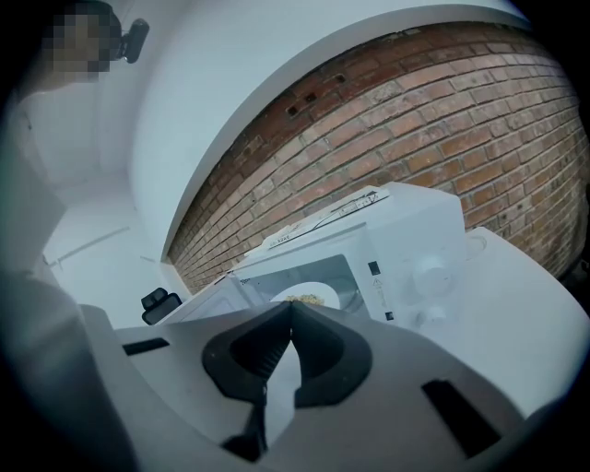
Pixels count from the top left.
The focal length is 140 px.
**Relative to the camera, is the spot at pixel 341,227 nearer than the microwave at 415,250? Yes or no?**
No.

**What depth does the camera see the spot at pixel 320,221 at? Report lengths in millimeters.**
Around 248 millimeters.

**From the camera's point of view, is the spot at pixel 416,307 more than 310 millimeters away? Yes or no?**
No.

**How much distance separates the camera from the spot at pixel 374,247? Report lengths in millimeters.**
Around 139 millimeters.

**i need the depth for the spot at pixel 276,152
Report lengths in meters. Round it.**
Around 0.47 meters.

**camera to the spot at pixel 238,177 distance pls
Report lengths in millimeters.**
Around 587 millimeters.

